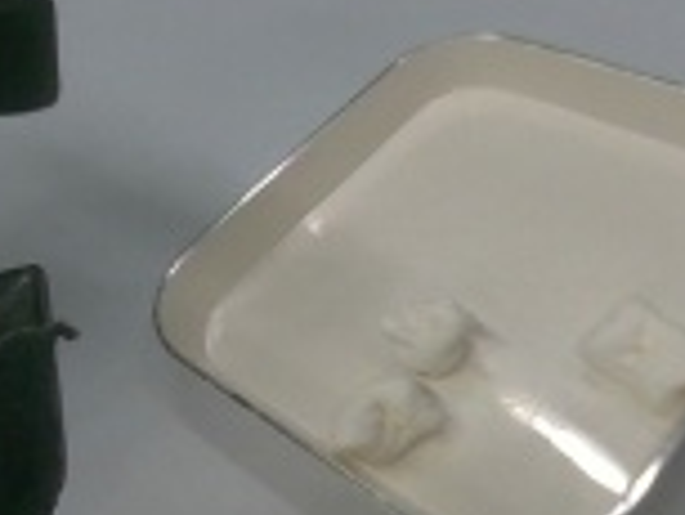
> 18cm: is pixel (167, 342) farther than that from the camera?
Yes.
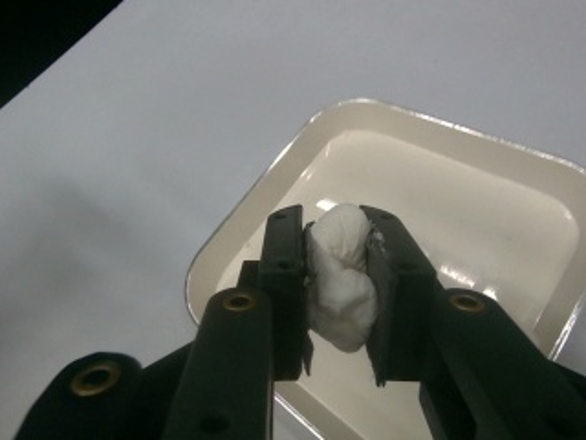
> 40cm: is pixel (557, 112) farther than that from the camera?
No.
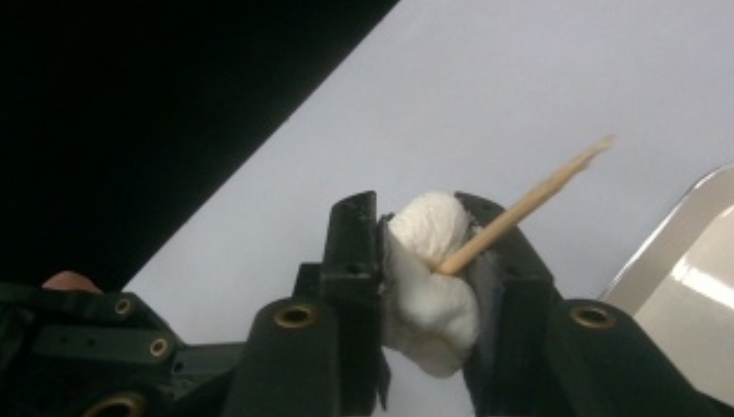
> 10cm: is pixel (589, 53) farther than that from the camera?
Yes.
